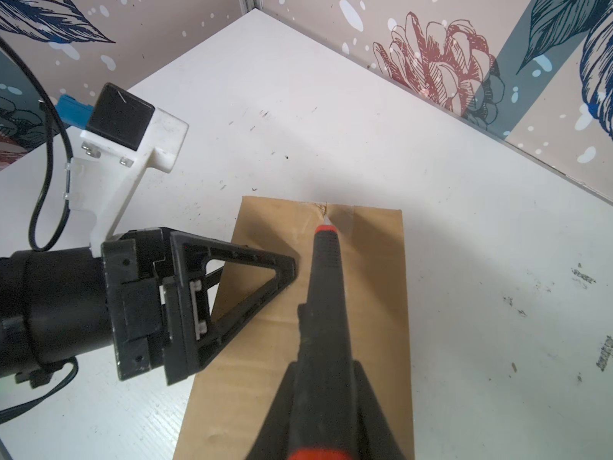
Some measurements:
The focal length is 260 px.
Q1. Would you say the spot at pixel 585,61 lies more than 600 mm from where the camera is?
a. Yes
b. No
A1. b

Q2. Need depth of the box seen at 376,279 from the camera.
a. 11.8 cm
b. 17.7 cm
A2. b

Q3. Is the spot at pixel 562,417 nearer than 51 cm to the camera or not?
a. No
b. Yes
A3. b

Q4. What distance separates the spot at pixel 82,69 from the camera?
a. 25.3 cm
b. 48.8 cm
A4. b

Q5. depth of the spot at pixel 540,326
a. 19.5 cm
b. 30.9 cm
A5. b

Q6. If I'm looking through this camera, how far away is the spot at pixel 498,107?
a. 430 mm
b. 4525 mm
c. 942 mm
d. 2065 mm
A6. a

